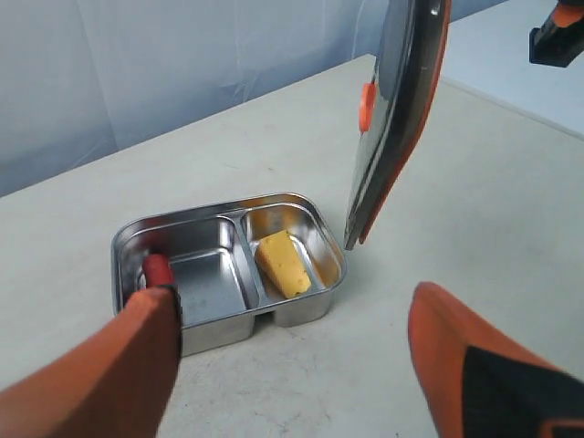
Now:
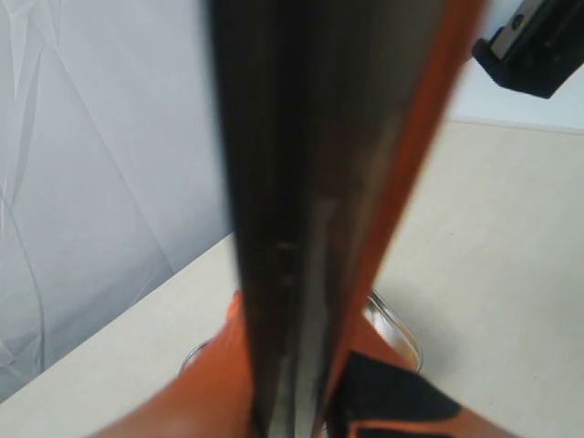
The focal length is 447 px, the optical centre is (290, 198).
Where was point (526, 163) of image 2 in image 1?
[480, 131]
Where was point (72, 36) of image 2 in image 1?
out of view
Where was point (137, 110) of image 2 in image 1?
out of view
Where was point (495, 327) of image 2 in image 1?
[412, 264]
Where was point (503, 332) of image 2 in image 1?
[417, 270]
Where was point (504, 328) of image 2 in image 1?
[419, 266]
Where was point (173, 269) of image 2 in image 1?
[119, 146]
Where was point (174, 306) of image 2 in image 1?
[115, 180]
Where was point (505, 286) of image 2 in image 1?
[431, 232]
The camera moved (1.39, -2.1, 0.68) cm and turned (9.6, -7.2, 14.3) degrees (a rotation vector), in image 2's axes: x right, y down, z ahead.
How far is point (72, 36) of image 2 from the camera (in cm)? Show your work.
In image 1: out of view, so can't triangulate
Depth by eye: about 55.7 cm
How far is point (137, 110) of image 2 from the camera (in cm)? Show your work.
In image 1: out of view, so can't triangulate
Depth by eye: about 63.9 cm
